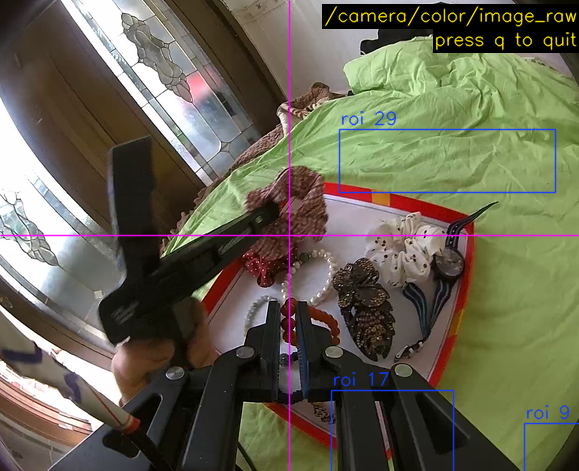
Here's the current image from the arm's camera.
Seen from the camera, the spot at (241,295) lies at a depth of 27.4 centimetres.
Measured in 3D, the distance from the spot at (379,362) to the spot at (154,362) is 18.2 centimetres.
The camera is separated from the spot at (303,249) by 28.1 centimetres.
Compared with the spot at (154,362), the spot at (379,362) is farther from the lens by 6.4 centimetres.
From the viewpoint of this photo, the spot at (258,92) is 90.7 centimetres away.
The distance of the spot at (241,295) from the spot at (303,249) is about 9.8 centimetres.
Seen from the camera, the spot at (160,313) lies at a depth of 10.3 centimetres.
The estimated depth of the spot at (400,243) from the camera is 20.6 centimetres.
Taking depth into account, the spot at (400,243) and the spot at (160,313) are 21.2 centimetres apart.
